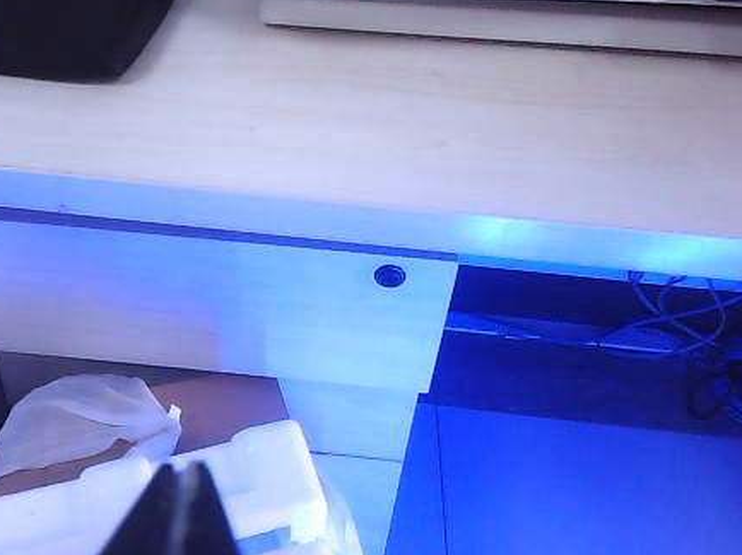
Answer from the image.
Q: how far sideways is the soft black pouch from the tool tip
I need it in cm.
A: Left: 11.0 cm
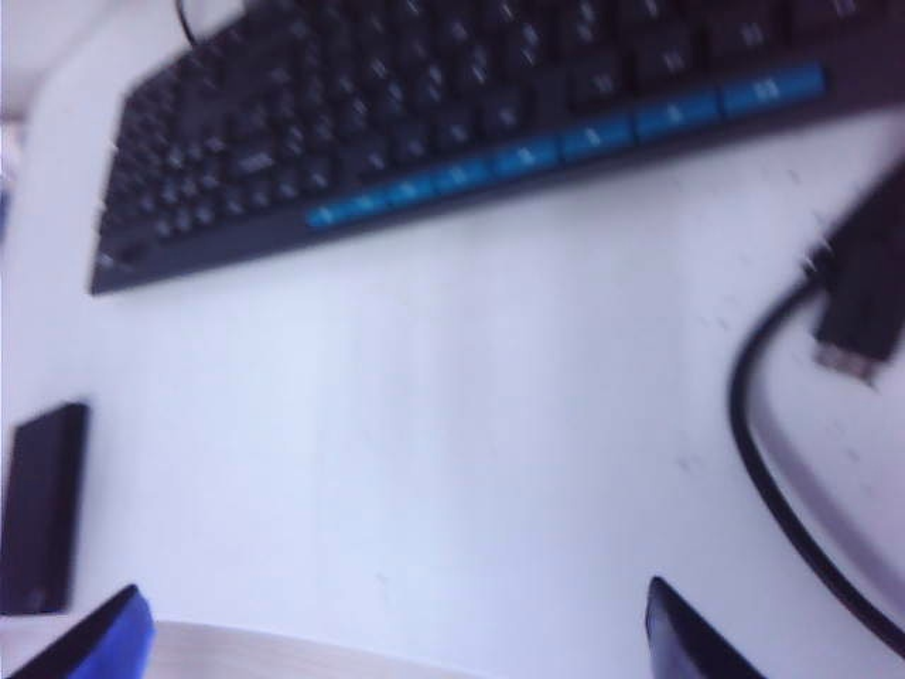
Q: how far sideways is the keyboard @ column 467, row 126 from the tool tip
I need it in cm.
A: Right: 0.8 cm
